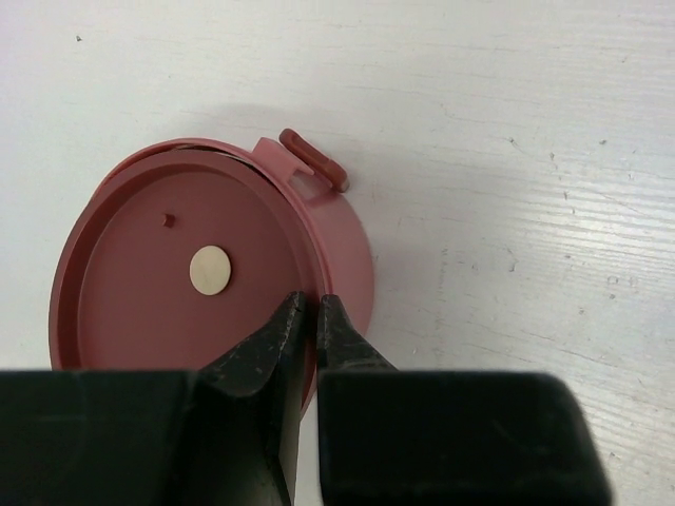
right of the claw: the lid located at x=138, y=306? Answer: no
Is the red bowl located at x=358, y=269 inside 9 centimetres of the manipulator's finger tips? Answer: yes
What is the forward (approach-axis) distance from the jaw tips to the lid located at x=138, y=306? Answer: 2 centimetres
